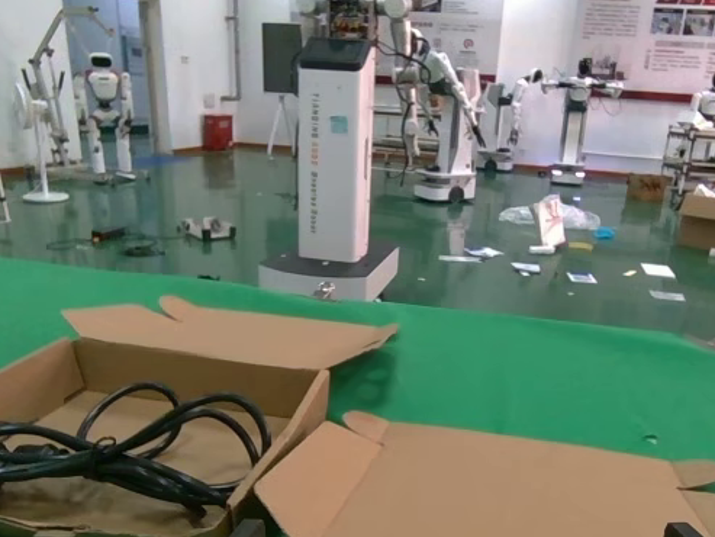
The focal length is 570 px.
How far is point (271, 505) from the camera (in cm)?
31.3
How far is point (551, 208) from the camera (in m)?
4.62
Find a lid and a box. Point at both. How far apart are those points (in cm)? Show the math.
Lid: at (232, 335), depth: about 62.7 cm
Box: at (270, 360), depth: about 51.8 cm
Offset across the image: about 7.2 cm
Depth offset = 62.7 - 51.8 = 10.9 cm
Straight-line distance = sqrt(offset across the image^2 + depth offset^2) = sqrt(7.2^2 + 10.9^2) = 13.1 cm
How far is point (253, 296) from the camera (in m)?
0.80
